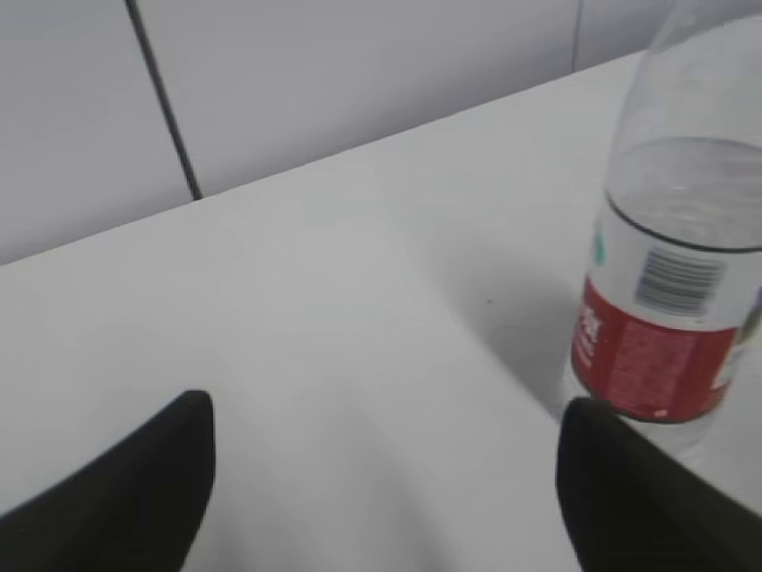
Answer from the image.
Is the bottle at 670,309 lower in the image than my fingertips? no
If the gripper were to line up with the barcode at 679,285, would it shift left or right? right
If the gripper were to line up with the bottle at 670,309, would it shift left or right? right
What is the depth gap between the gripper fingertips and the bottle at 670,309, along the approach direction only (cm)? 7.3 centimeters
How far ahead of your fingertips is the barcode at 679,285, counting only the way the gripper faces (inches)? 2.8 inches
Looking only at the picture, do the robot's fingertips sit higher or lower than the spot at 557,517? higher
